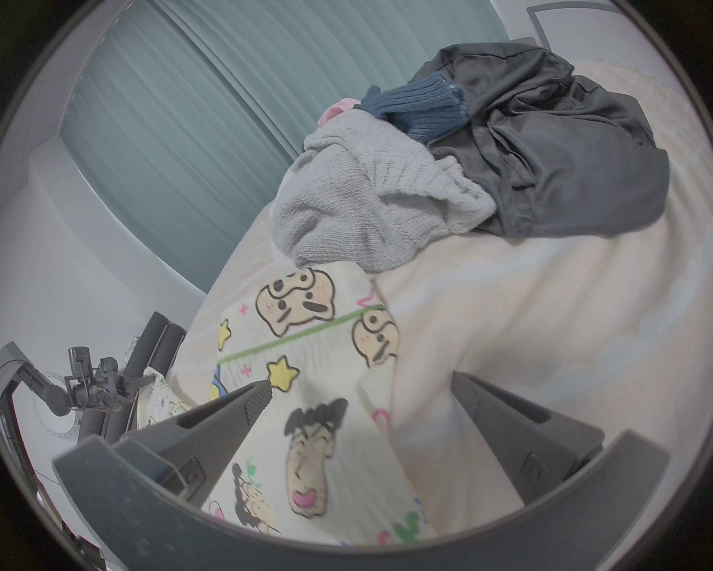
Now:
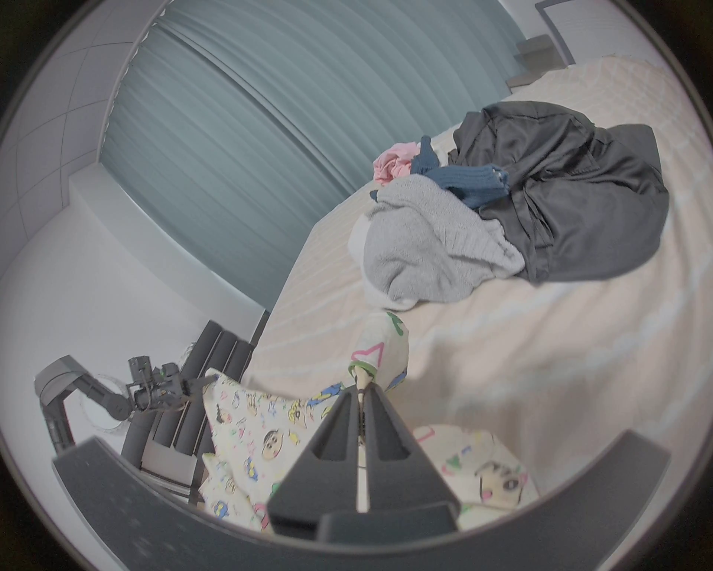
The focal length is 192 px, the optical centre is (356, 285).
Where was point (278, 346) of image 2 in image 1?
[199, 336]
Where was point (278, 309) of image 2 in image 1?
[210, 296]
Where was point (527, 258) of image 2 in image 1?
[498, 199]
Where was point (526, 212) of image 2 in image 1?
[492, 148]
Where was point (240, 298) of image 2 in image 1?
[188, 288]
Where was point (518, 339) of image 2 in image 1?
[493, 323]
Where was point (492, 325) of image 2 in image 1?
[447, 300]
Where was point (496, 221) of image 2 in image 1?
[451, 157]
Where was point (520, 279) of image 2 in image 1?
[489, 235]
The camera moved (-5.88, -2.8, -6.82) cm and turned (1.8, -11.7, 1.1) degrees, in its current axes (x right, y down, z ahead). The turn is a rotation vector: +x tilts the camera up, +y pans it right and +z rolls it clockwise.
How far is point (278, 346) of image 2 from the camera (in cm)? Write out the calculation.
In image 1: (199, 336)
Lens distortion: too large to triangulate
Depth by eye ≈ 44.5 cm
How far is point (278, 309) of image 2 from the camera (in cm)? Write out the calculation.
In image 1: (210, 296)
Lens distortion: too large to triangulate
Depth by eye ≈ 62.3 cm
